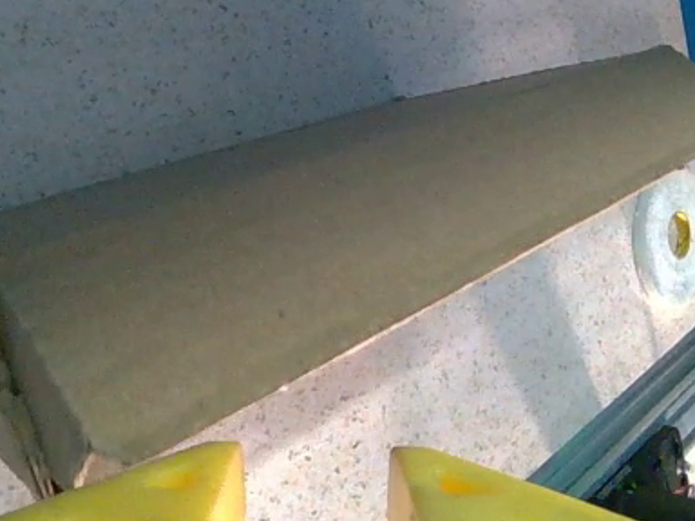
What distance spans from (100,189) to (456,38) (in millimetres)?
266

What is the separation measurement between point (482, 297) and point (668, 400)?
0.274 meters

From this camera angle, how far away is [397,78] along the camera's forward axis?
0.415 meters

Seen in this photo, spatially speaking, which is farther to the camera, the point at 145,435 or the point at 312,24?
the point at 312,24

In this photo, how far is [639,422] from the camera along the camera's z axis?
0.605m

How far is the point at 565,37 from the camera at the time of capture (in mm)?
528

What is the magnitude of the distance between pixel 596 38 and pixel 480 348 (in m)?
0.270

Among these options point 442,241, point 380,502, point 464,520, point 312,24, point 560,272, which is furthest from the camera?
point 560,272

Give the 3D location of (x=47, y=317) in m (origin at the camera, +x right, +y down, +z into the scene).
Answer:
(-0.053, 0.010, 0.122)

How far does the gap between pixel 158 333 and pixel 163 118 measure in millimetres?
217

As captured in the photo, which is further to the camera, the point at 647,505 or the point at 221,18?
the point at 647,505

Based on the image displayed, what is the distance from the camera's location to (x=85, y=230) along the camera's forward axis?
13.8 cm

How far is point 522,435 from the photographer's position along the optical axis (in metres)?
0.498

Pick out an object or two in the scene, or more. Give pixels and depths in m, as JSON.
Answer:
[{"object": "paper box", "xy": [324, 243], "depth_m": 0.148}]

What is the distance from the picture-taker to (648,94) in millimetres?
245

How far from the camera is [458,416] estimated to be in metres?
0.456

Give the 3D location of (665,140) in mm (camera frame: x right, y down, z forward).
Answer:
(100, -38, 226)

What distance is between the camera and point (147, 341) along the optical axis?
0.122 metres
